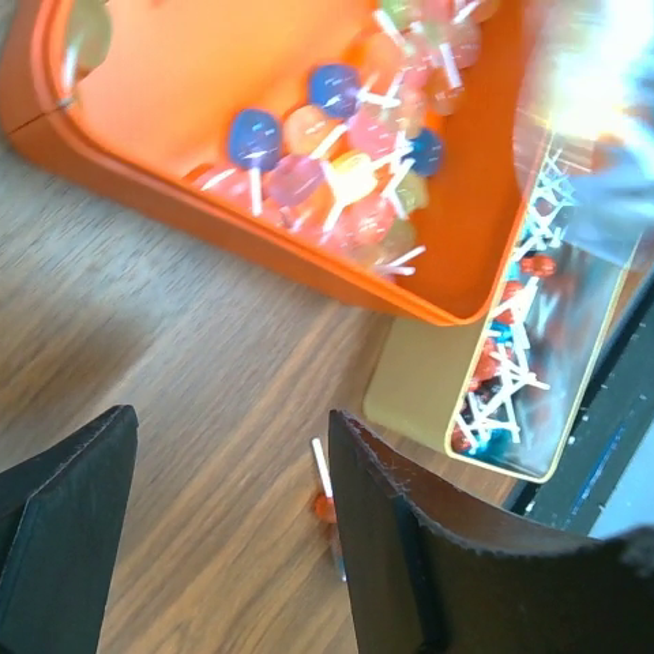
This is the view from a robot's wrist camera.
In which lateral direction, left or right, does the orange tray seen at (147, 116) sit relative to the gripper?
left
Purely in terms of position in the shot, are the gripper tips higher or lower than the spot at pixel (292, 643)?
higher
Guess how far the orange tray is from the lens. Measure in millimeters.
176
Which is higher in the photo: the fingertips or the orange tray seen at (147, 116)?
the orange tray seen at (147, 116)
